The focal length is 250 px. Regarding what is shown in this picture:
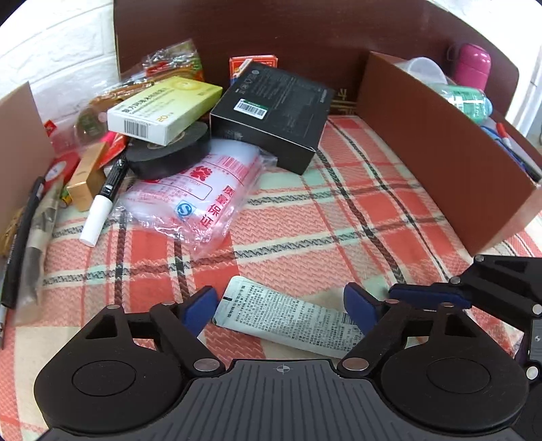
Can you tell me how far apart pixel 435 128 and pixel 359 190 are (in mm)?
115

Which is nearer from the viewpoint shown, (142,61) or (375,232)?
(375,232)

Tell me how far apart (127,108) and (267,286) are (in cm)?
18.8

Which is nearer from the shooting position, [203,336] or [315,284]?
[203,336]

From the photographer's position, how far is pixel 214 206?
0.176 meters

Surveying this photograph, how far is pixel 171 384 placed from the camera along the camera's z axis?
49mm

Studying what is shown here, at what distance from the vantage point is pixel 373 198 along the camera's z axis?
0.232 metres

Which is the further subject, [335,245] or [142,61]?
[142,61]

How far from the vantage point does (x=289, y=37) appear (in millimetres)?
263

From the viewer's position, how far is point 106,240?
17.0 centimetres

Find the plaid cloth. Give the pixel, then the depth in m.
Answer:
(338, 221), 0.208 m

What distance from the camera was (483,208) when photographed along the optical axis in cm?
18.3

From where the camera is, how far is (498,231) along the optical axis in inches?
6.70

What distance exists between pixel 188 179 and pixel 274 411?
17.1 cm

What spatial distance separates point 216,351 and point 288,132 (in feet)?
0.591

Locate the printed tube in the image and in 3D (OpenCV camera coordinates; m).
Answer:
[288,319], at (0.004, 0.055, 0.151)

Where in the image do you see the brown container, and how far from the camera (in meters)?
(440,153), 0.224 meters

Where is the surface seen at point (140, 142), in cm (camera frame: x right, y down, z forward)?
(-13.2, -8.2, 20.1)

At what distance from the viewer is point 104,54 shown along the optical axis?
0.212 meters

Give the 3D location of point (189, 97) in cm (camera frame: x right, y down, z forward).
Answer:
(-8.9, -13.0, 21.1)
